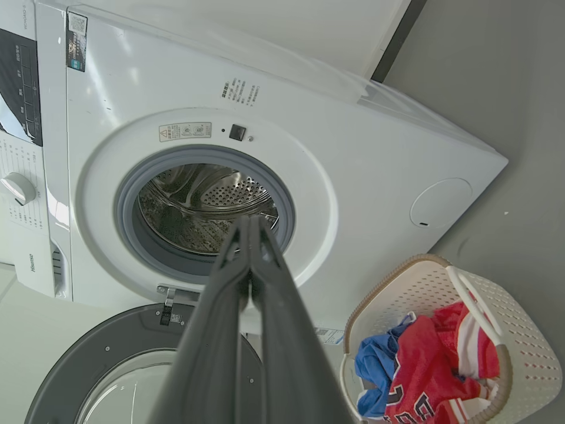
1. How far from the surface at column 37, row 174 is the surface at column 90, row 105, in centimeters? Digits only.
17.0
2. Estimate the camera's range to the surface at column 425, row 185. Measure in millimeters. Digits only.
535
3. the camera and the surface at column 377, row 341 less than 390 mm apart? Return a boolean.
false
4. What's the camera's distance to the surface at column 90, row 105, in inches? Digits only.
14.5
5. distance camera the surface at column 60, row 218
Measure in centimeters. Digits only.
47.7
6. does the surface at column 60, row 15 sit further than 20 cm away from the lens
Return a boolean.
true
